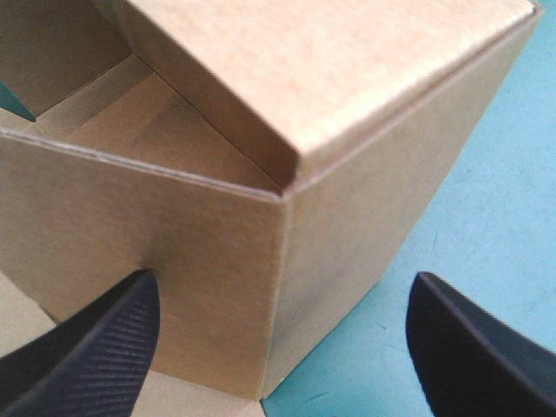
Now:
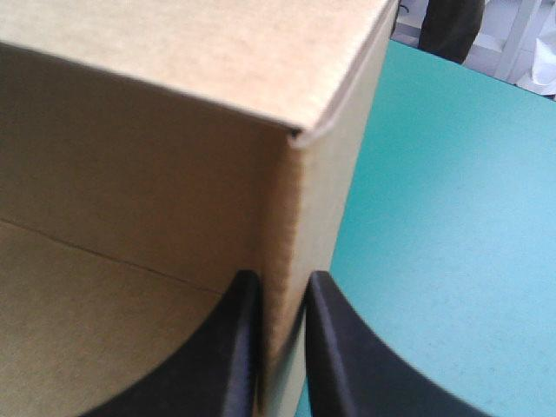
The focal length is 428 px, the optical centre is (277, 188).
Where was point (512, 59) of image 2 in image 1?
out of view
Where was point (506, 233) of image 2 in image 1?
out of view
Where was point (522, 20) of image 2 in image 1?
out of view
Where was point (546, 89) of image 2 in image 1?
out of view
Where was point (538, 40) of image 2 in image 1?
out of view
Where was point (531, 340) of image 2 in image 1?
out of view
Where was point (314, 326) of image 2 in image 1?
on the gripper
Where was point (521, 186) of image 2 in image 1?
out of view
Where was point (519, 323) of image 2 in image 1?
out of view
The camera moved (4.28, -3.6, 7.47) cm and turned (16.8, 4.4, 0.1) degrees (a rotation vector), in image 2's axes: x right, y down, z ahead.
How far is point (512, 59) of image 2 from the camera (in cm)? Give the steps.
In image 1: out of view, so can't triangulate
Depth by eye ≈ 84.6 cm
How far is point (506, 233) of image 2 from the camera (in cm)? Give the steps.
In image 1: out of view, so can't triangulate
Depth by eye ≈ 29.0 cm
